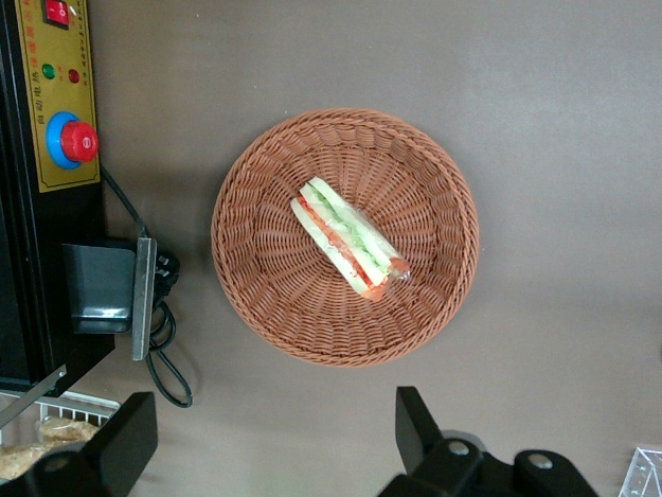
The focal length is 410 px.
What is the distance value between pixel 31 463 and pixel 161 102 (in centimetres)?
52.2

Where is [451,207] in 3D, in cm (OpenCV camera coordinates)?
(13.1, -4.5, 44.3)

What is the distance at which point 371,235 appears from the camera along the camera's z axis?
40.0 cm

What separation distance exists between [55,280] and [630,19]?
2.174ft

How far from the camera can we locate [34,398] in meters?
0.429

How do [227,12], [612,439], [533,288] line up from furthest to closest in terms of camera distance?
1. [612,439]
2. [533,288]
3. [227,12]

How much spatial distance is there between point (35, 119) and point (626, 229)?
25.25 inches

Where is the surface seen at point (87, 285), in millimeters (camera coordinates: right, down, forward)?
(-279, 43, 470)

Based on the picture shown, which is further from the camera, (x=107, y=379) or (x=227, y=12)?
(x=107, y=379)

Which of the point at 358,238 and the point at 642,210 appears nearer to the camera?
the point at 358,238

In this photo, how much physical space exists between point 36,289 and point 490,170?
1.660ft

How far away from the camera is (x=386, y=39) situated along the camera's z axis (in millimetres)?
445

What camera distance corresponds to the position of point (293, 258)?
0.504 metres

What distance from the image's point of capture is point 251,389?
0.578 meters

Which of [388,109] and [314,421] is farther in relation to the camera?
[314,421]

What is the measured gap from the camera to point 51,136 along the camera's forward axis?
0.415 m

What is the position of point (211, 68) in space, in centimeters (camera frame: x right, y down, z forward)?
(-13.6, -20.5, 46.9)

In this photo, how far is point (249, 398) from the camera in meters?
0.583

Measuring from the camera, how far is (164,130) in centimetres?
49.2

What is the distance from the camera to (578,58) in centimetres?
43.3

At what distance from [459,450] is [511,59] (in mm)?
451

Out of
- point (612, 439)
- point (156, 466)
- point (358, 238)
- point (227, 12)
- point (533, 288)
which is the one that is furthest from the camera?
point (156, 466)

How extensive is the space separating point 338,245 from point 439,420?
0.319 metres
